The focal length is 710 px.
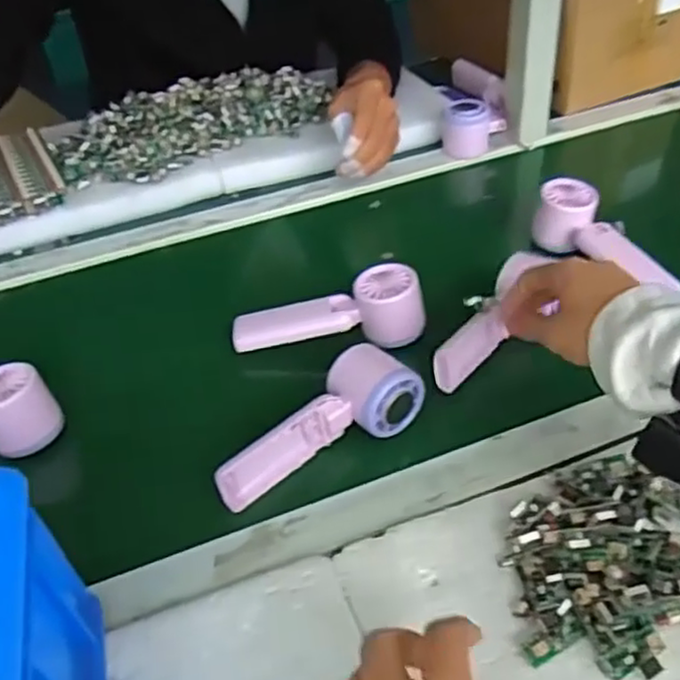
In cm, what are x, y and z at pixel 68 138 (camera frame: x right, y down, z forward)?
(-34.1, -25.3, 88.9)

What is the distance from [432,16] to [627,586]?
3.052ft

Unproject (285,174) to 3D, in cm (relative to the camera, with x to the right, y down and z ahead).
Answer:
(-6.6, -19.9, 84.9)

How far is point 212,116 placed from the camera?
2.832ft

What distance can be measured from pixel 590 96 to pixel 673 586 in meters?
0.683

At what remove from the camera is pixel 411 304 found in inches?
23.70

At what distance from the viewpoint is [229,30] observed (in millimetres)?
991

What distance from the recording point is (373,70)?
2.868 feet

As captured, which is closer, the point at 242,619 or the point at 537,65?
the point at 242,619

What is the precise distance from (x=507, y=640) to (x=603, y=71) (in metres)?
0.739

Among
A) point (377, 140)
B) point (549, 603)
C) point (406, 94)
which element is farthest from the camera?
point (406, 94)

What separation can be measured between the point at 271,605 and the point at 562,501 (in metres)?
0.197

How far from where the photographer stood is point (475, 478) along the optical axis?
493 mm

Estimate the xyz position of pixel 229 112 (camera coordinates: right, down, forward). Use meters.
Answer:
(-0.136, -0.280, 0.869)

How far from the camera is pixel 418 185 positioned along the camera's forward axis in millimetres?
860

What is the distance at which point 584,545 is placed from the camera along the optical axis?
16.68 inches

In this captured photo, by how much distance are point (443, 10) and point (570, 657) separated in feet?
3.088

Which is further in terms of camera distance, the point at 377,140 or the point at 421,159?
the point at 421,159

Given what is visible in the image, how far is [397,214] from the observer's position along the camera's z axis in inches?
34.17

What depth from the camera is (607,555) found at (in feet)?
1.347

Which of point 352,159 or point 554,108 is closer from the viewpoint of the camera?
point 352,159

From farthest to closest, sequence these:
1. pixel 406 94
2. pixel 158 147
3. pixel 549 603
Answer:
pixel 406 94 → pixel 158 147 → pixel 549 603

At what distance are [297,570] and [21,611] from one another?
0.185 metres
